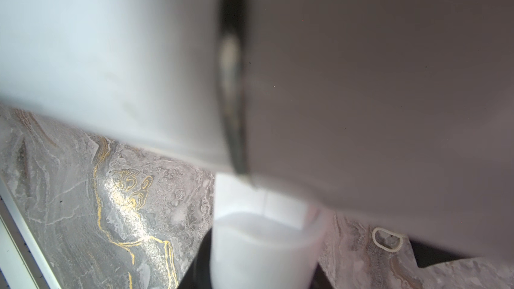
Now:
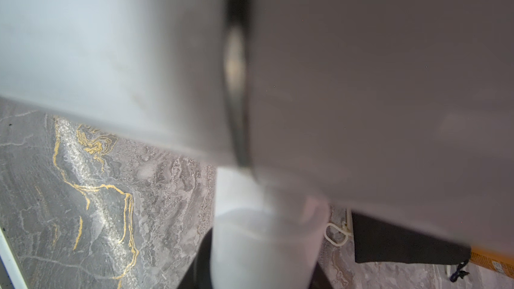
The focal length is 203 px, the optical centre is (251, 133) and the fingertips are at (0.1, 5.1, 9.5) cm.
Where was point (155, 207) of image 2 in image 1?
[192, 249]
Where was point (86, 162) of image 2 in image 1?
[125, 219]
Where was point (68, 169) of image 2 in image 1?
[111, 230]
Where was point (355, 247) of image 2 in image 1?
[414, 250]
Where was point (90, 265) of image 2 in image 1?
out of view
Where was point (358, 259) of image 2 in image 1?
[421, 262]
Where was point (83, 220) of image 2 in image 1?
[131, 275]
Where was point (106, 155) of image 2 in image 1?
[141, 209]
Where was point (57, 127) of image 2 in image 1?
[97, 194]
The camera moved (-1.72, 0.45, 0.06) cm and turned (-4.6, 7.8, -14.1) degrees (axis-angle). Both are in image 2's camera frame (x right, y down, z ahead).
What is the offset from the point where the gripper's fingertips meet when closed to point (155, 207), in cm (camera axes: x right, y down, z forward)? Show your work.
Match in image 1: (192, 249)
Lens distortion: small, but non-square pixels can throw off triangulation
Depth ≈ 24.1 cm
Right of the camera ≈ -11.5 cm
Down from the camera ≈ 8.2 cm
From the fingertips = (right, down, depth) - fingertips = (-11.5, 8.2, 24.1) - (0.1, 5.1, 9.5) = (-11.6, 3.1, 14.6) cm
Between the fingers? no
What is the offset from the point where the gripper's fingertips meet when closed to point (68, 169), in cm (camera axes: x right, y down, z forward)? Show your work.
Match in image 1: (111, 230)
Lens distortion: small, but non-square pixels can throw off triangulation
Depth ≈ 22.0 cm
Right of the camera ≈ -20.0 cm
Down from the camera ≈ 3.8 cm
From the fingertips = (right, down, depth) - fingertips = (-20.0, 3.8, 22.0) - (0.1, 5.1, 9.5) = (-20.1, -1.3, 12.5) cm
Between the fingers? no
